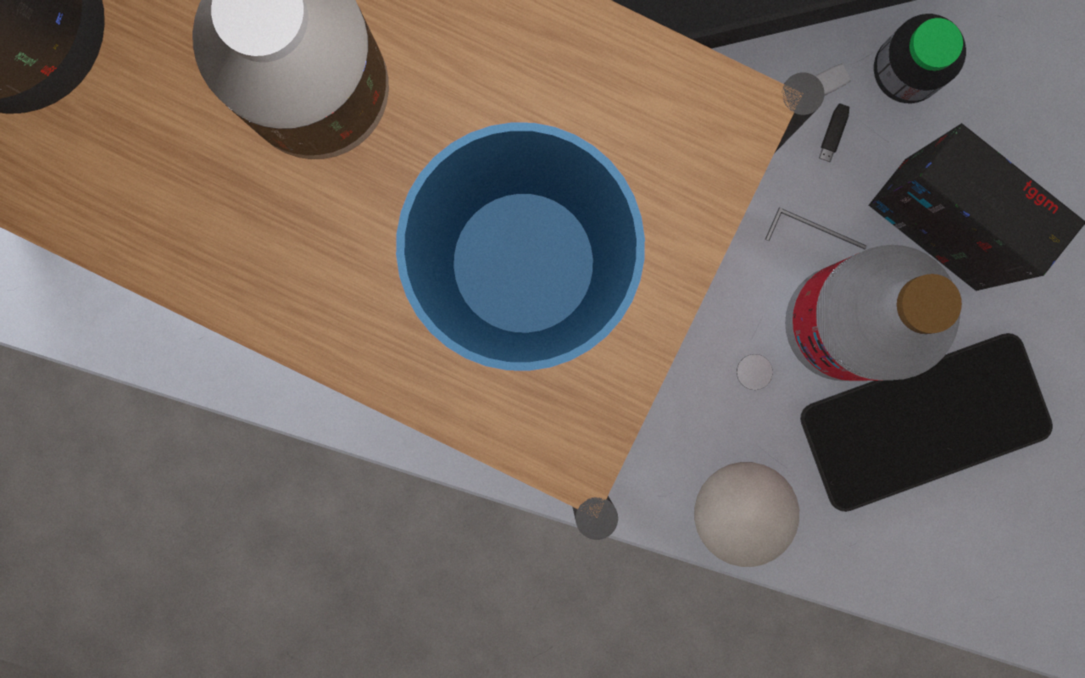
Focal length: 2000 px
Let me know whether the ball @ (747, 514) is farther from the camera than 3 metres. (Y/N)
N.
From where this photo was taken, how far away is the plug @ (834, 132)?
1.31 metres.
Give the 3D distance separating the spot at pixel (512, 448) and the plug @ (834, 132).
0.56 metres.
